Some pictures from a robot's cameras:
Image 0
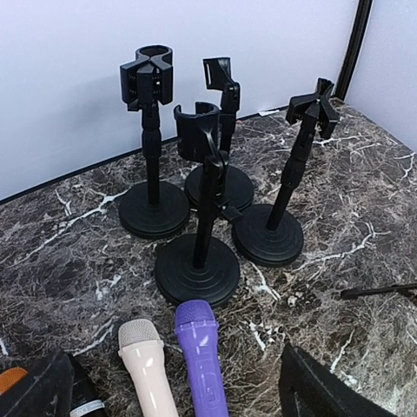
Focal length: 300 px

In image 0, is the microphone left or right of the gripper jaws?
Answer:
left
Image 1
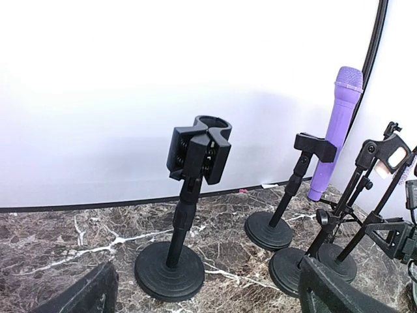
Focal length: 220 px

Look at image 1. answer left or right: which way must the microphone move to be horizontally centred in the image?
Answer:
left
